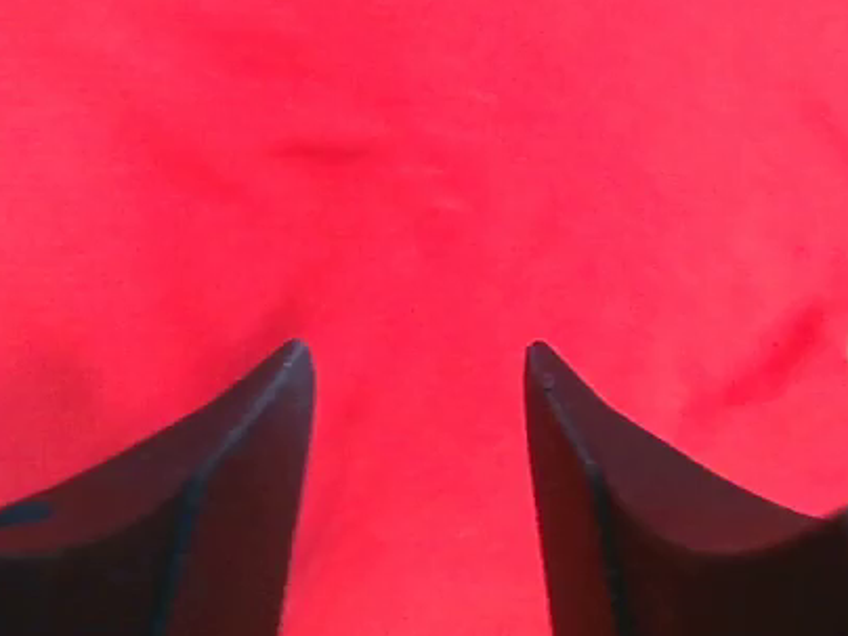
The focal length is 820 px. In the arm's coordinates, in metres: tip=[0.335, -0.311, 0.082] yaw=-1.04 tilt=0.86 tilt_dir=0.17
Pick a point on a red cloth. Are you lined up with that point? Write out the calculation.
Red cloth: at (416, 57)
Spot straight below the gripper: (328, 309)
Error right in the image ≈ 0.023 m
Error up in the image ≈ 0.063 m
Image right, in the arm's axes = (cos(yaw), sin(yaw)) = (cos(-1.04), sin(-1.04)) = (0.506, -0.862)
Image up, in the arm's axes = (-sin(yaw), cos(yaw)) = (0.862, 0.506)
Move = error right * image right + error up * image up = 0.023 * (0.506, -0.862) + 0.063 * (0.862, 0.506) = (0.066, 0.012) m
Goal = tip + move = (0.335, -0.311) + (0.066, 0.012) = (0.401, -0.299) m
Length of the move = sqrt(0.066^2 + 0.012^2) = 0.067 m
Lined up (within 0.02 m)? 0.067 >= 0.02, so no
